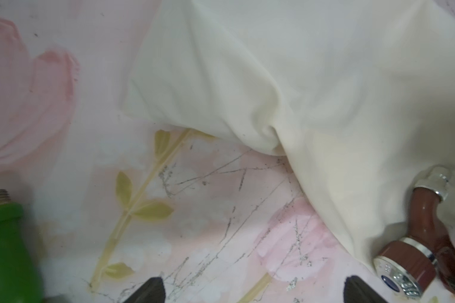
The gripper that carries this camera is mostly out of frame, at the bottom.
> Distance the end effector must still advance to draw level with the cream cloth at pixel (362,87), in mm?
96 mm
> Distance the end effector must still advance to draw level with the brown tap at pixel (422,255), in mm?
55 mm
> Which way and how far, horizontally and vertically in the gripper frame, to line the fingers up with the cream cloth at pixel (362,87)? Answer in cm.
right 7.9 cm, up 7.5 cm
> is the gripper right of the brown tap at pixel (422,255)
no
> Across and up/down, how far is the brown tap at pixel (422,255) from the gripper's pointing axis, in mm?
right 137 mm, down 41 mm
